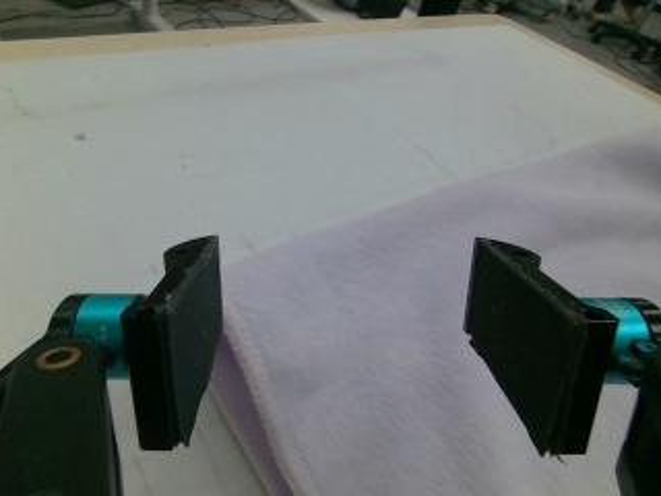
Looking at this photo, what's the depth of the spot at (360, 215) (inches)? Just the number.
9.3
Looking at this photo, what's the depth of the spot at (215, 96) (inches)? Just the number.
11.4
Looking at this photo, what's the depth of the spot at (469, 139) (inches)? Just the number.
12.8
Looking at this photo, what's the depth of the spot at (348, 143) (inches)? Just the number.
11.2
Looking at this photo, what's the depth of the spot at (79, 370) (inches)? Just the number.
2.3
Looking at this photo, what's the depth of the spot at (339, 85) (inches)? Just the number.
13.4
